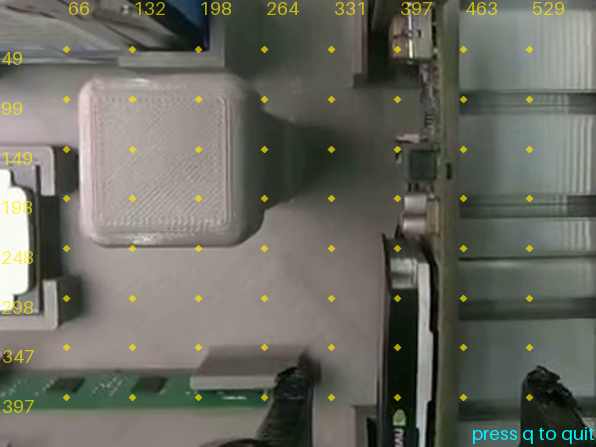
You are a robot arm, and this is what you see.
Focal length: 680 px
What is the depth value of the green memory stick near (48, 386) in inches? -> Around 10.0 inches.
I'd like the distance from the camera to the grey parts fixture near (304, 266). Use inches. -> Around 10.1 inches.
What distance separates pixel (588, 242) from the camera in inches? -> Around 9.8 inches.
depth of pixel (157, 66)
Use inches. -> Around 8.6 inches.
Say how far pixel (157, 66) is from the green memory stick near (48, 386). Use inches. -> Around 4.8 inches.
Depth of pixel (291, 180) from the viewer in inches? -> Around 10.0 inches.
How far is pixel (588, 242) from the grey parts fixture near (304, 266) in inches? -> Around 4.3 inches.
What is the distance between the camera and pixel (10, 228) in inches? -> Around 9.8 inches.
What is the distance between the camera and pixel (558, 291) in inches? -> Around 9.9 inches.
